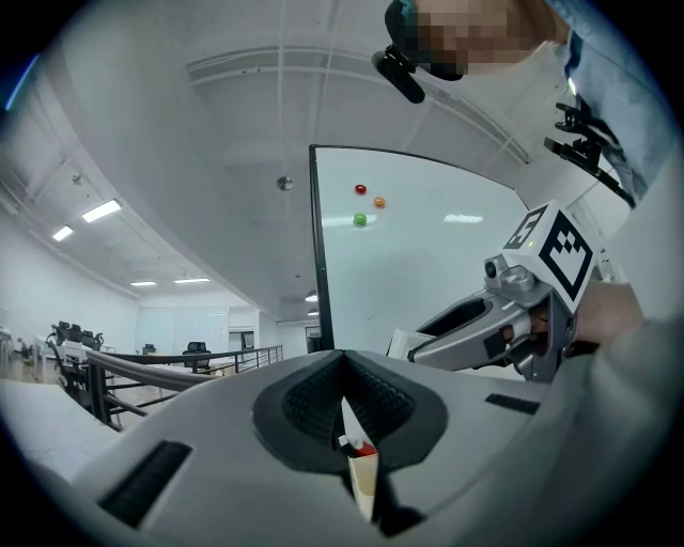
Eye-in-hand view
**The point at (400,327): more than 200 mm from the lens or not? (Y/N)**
Y.

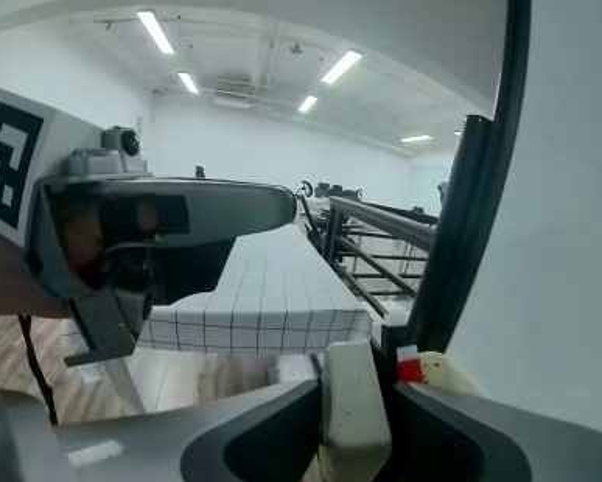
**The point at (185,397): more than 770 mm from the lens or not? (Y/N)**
Y.

